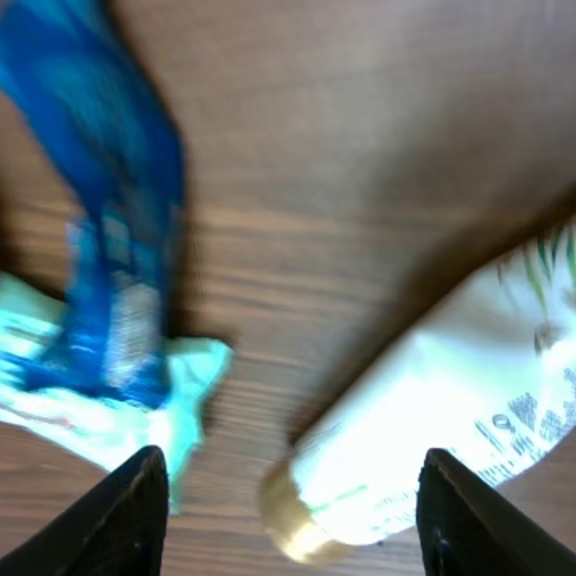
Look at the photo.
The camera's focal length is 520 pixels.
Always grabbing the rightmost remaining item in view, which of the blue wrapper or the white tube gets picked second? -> the blue wrapper
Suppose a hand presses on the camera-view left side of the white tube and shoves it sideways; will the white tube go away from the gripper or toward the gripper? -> away from the gripper
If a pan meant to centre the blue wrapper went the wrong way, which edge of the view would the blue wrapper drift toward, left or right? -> left
